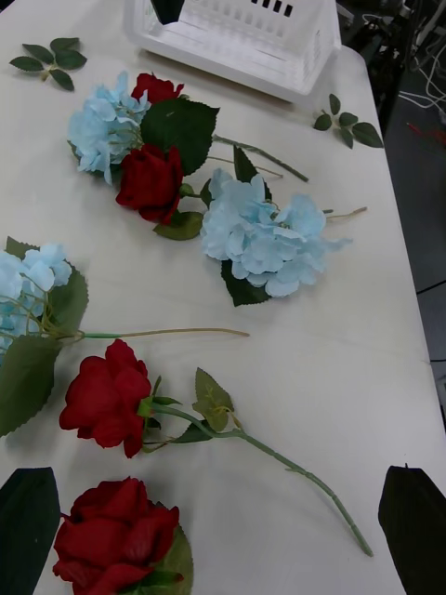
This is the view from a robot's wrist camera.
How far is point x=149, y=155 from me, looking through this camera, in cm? 40.6 cm
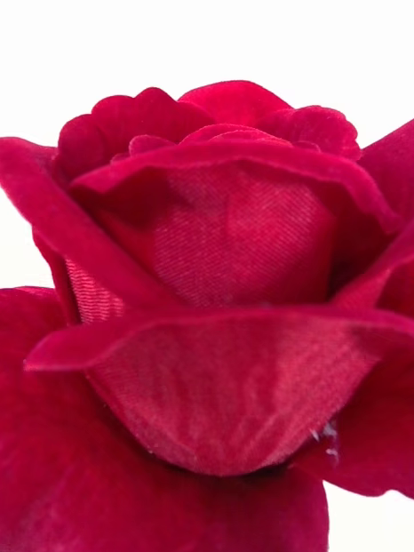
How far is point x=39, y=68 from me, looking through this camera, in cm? 19.8 cm
